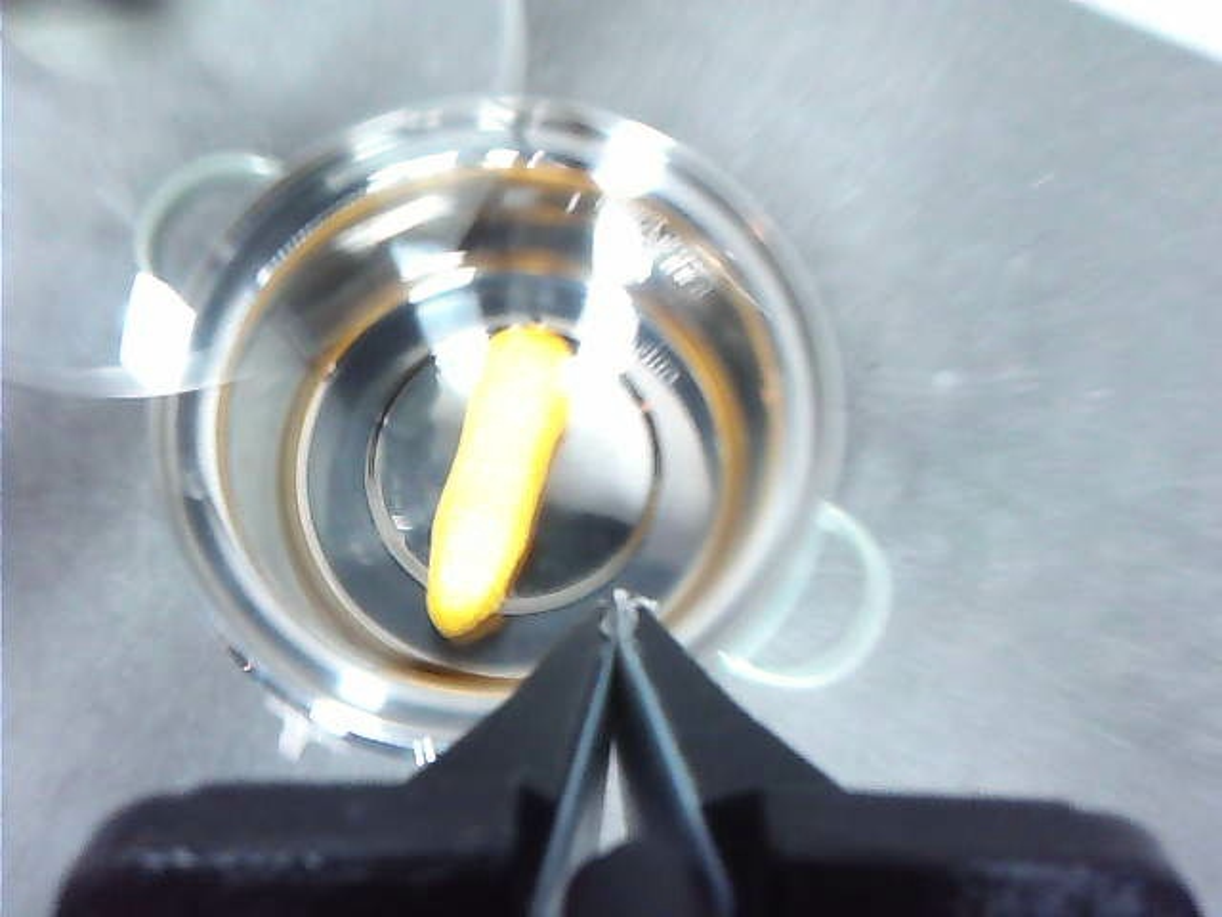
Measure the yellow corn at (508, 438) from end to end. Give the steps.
Actual size ~ 13.3 cm
Opposite edges: (448, 636), (543, 328)
Apparent size = sqrt((543 - 448)**2 + (636 - 328)**2) = 322 px
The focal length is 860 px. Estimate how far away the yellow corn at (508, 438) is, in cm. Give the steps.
Distance from the camera = focal length * actual size / apparent size = 860 * 13.3 / 322 = 35.5 cm
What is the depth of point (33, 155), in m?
0.47
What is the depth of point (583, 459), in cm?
41.2
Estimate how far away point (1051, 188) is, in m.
0.51
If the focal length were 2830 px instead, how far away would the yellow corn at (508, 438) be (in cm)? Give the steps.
Distance from the camera = focal length * actual size / apparent size = 2830 * 13.3 / 322 = 116.9 cm
